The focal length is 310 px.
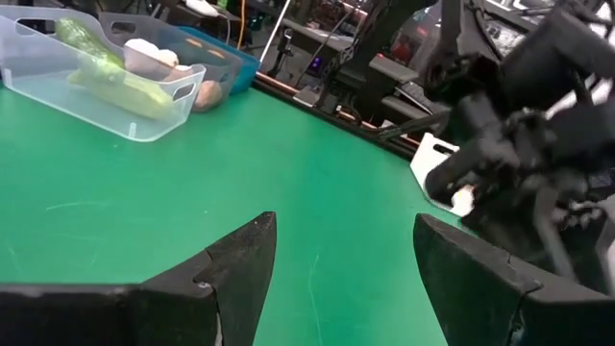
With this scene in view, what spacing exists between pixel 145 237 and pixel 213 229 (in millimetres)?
62

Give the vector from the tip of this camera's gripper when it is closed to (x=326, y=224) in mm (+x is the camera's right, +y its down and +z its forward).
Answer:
(10, 42, 285)

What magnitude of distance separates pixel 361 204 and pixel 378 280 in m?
0.153

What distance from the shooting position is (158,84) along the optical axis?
0.341 metres

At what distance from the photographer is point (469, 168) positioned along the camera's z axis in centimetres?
20.5

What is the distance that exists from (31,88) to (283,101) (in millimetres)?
485

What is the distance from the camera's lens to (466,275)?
7.1cm

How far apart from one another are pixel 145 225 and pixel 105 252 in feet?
0.139

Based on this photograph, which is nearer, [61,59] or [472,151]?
[472,151]

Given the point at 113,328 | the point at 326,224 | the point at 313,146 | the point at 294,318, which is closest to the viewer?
the point at 113,328

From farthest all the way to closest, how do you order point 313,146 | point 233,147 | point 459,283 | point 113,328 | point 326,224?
point 313,146 > point 233,147 > point 326,224 > point 459,283 > point 113,328

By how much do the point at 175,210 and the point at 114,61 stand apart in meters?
0.189

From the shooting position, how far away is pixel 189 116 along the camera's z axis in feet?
1.594

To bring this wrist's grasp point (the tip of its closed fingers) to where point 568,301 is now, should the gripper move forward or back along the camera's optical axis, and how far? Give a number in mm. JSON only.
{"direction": "back", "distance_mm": 60}

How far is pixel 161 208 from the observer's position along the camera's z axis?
0.992ft

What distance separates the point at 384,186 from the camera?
22.33 inches

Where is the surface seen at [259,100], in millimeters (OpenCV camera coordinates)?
(-112, -170, 695)

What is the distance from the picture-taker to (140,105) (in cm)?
35.1

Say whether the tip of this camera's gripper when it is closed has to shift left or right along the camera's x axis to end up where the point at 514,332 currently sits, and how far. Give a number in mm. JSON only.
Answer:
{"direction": "right", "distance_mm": 27}

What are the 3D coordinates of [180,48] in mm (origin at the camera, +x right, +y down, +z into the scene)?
(-252, -248, 599)

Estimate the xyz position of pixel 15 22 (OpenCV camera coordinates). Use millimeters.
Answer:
(-311, -163, 328)

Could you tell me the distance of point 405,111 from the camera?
1021mm

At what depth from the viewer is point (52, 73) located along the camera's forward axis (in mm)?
345

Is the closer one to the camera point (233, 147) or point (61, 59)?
point (61, 59)

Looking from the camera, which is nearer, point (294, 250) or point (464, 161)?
point (464, 161)

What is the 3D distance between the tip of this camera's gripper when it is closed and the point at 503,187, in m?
0.156

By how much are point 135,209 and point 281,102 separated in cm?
50.6
